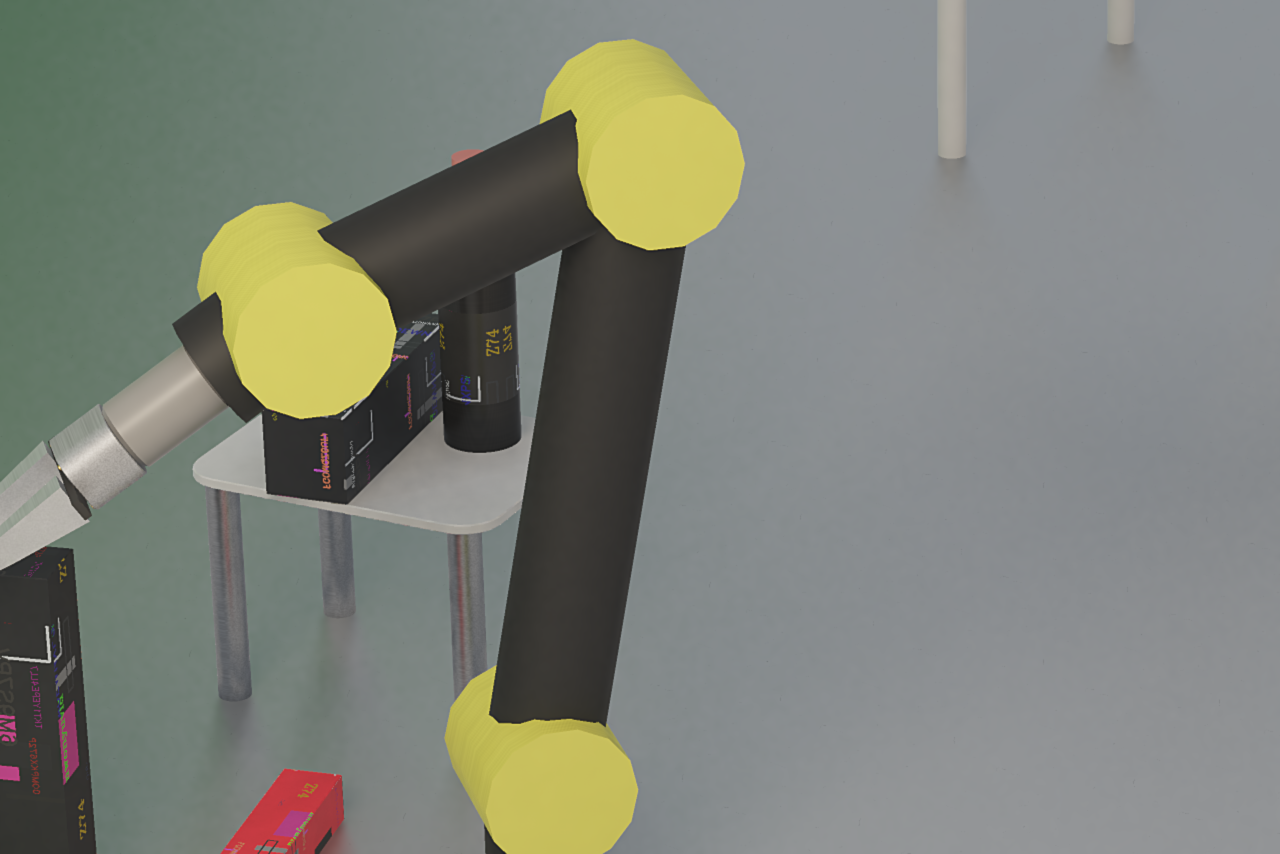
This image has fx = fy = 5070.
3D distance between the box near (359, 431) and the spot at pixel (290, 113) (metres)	1.40
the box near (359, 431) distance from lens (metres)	3.80
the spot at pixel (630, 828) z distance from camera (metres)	3.73
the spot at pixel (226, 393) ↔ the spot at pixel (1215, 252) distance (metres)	1.67
